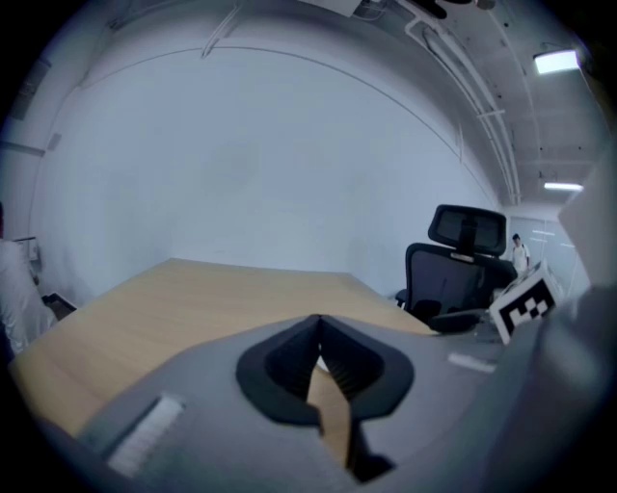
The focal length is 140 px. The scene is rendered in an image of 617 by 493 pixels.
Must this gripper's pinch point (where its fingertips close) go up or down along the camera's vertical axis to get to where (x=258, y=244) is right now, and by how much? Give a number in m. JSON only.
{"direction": "up", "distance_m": 0.061}

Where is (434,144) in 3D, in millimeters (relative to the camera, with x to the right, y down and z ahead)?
(1178, -980, 992)

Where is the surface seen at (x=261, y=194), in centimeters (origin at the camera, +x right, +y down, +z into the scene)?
(-24.5, -24.8, 65.6)

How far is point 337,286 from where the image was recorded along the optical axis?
640 mm

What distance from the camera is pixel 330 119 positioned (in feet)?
2.28

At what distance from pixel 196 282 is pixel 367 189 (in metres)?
0.96

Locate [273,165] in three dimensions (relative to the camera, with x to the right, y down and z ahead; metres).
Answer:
(-0.194, -0.397, 0.650)

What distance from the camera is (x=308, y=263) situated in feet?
2.53

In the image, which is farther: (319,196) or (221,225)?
(319,196)

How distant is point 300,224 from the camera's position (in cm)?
73.0

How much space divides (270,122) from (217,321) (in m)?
0.88

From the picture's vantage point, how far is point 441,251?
497 mm

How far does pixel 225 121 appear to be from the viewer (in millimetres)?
538

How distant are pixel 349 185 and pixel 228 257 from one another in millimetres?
752

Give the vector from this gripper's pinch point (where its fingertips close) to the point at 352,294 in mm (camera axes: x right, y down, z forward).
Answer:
(159, 152, 475)

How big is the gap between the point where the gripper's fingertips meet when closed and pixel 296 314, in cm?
31.5

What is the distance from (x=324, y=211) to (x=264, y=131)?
526mm

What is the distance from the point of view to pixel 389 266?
3.134ft

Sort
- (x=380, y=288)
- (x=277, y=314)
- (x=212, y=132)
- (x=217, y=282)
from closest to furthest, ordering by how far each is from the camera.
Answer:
(x=277, y=314), (x=217, y=282), (x=212, y=132), (x=380, y=288)

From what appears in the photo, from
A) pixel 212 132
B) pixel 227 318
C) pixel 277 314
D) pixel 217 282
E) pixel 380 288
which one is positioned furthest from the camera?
pixel 380 288

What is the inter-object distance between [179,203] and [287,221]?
548 mm

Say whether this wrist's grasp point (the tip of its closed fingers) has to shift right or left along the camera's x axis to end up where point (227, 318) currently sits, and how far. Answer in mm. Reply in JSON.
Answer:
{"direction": "left", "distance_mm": 217}

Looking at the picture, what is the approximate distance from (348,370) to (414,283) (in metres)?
0.76

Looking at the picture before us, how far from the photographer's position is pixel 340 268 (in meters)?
0.84

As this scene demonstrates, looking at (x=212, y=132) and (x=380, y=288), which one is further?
(x=380, y=288)

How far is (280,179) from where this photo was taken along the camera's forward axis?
26.39 inches

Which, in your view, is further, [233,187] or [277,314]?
[233,187]
